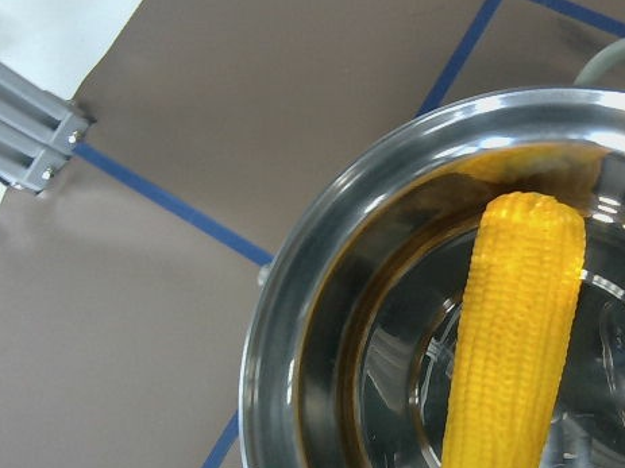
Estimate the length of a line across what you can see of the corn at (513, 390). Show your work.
Actual size ≈ 4.5 cm
Edges: (452, 379), (555, 399)
Size in the image = sqrt((555 - 452)^2 + (399 - 379)^2) = 105 px
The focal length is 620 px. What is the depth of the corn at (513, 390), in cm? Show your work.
Distance from the camera = focal length * actual size / size in the image = 620 * 4.5 / 105 = 26.6 cm
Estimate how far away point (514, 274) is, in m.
0.274
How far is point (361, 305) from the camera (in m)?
0.308
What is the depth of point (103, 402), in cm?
39.4
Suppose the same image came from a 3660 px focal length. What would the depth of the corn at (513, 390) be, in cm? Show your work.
Distance from the camera = focal length * actual size / size in the image = 3660 * 4.5 / 105 = 156.9 cm
